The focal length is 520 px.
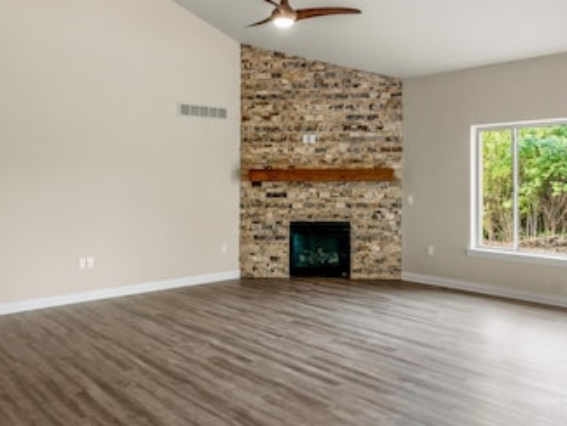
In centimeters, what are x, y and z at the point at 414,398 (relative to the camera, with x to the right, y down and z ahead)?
(82, 118, 340)

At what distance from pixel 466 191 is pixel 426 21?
2.33 metres

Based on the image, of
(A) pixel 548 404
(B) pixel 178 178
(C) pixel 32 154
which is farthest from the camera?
(B) pixel 178 178

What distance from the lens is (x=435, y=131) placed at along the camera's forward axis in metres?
7.03

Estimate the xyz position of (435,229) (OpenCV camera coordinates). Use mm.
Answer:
(2019, 210, 7082)

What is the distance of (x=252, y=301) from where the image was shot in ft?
19.8

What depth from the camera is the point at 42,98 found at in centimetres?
547

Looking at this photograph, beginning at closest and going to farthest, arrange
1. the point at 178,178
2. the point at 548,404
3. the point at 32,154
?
the point at 548,404 < the point at 32,154 < the point at 178,178

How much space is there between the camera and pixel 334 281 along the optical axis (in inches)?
284

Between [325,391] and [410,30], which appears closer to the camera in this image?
[325,391]

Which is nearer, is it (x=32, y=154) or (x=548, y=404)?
(x=548, y=404)

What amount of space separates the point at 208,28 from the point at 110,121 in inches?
78.2

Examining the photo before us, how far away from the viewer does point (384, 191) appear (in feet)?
24.4

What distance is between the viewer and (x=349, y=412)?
10.4 feet

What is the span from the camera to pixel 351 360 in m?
4.09

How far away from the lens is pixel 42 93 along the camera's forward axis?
215 inches

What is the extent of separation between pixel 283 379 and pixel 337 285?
11.1ft

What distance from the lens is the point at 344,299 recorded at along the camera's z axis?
243 inches

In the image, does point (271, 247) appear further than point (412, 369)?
Yes

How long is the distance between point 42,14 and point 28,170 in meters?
1.69

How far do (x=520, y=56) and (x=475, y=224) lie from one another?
2096 millimetres

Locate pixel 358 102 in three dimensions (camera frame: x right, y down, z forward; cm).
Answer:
(105, -158, 738)

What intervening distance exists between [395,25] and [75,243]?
430cm
